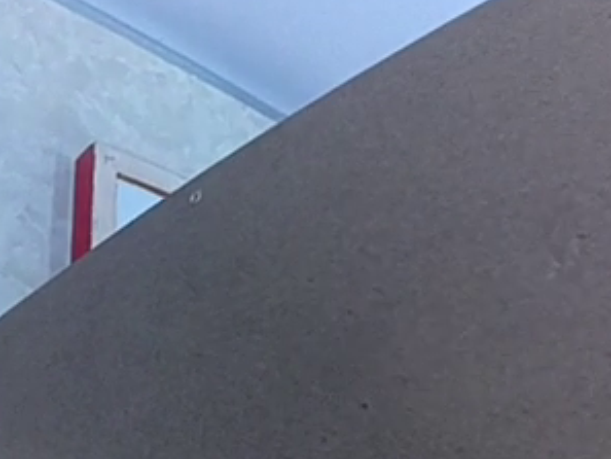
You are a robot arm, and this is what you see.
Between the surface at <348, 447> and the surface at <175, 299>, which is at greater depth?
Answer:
surface at <175, 299>
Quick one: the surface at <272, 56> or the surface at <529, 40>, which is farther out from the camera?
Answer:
surface at <272, 56>
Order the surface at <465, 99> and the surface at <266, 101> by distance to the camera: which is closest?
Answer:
surface at <465, 99>
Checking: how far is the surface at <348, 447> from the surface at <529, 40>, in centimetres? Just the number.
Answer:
10.5
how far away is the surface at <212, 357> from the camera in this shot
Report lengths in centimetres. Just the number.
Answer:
19.8
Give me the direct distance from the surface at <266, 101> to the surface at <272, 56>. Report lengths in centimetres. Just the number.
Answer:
4.5
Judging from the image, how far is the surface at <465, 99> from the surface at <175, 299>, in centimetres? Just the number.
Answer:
10.3
